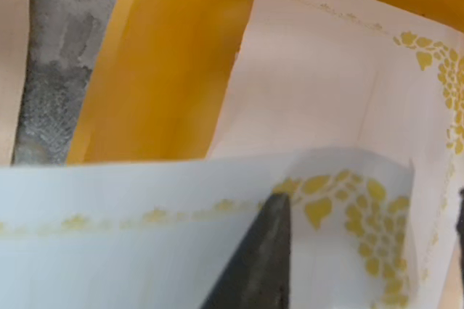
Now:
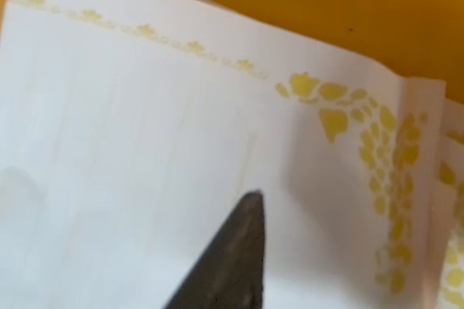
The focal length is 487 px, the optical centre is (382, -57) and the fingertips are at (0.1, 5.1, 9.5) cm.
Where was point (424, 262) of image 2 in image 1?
out of view
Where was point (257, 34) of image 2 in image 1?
[384, 10]
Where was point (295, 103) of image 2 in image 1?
[403, 48]
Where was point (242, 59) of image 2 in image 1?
[376, 23]
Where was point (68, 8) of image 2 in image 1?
out of view
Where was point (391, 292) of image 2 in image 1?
[454, 153]
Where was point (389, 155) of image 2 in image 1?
[454, 75]
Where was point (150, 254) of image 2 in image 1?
[323, 132]
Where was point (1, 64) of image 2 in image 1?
[251, 20]
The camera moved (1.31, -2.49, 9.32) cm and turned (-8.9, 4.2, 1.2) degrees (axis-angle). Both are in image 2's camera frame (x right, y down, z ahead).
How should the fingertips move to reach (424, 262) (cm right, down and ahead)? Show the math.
Same point in image 1: out of view, so can't triangulate
Depth by eye: about 10.9 cm
Right of the camera: about 1.0 cm
Down from the camera: about 6.7 cm
Offset = (right, down, depth) - fingertips = (1.0, 6.7, 10.9) - (0.1, 5.1, 9.5) = (0.9, 1.6, 1.4) cm
Would closing now pinch that exact spot? no
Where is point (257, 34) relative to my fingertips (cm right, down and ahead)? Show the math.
Same point in image 1: (384, 10)
Lens distortion: small
With the camera's turn undone = (384, 10) rotated by (8.9, -4.2, -1.2) degrees = (349, -66)
Disparity in y = -66 - 34 = -100 px
Pixels from centre = -66 - (-57) = -9 px
Depth = (focal length * move down - pixels from centre * move ahead) / disparity = (487 * (-2.49) - (-9) * 9.32) / (-100) = (-1212.63 - (-83.88)) / (-100) = -1128.75 / (-100) = 11.3 cm
Right of the camera = (x - centre x) * depth / focal length = (257 - 382) * 11.3 / 487 = -2.9 cm
Down from the camera = (y - centre y) * depth / focal length = (34 - (-57)) * 11.3 / 487 = 2.1 cm
Offset = (right, down, depth) - fingertips = (-2.9, 2.1, 11.3) - (0.1, 5.1, 9.5) = (-3.0, -3.0, 1.8) cm
Would closing now pinch that exact spot? no
